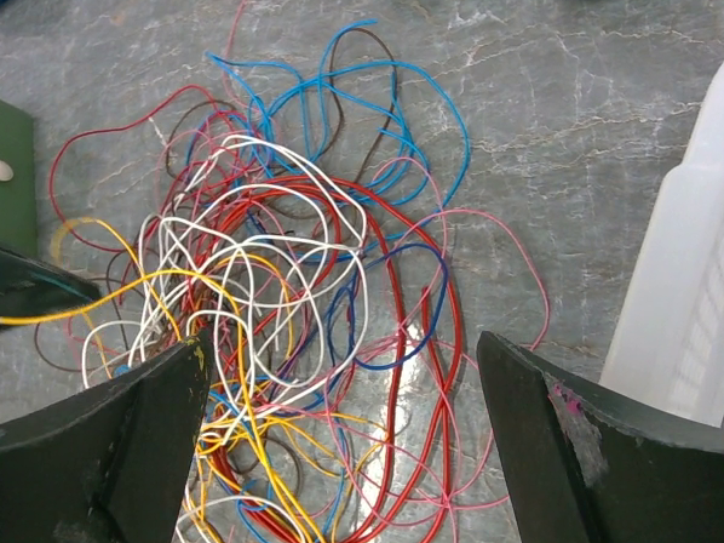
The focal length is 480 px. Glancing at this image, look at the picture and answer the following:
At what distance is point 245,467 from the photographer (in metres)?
0.312

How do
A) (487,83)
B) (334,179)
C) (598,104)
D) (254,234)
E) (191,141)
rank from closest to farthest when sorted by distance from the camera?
(598,104)
(487,83)
(334,179)
(254,234)
(191,141)

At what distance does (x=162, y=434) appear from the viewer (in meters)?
0.107

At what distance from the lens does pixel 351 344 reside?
294 mm

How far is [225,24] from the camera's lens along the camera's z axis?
40.2 centimetres

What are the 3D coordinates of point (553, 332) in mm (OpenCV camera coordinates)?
(100, 32, 249)

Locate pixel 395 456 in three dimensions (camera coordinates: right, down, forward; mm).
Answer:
(19, 107, 271)

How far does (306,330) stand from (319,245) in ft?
0.186

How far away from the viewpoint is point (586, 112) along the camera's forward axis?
0.263 m

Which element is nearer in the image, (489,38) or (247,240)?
(489,38)

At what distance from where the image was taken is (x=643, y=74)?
0.255m

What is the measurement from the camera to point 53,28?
1.721ft

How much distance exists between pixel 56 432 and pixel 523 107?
278 millimetres

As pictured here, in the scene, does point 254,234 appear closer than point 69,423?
No

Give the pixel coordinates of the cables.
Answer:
(293, 326)

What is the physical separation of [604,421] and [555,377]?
0.024 meters

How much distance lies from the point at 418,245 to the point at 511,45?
0.135 metres

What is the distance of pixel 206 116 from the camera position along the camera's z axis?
390 mm

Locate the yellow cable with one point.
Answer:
(87, 304)
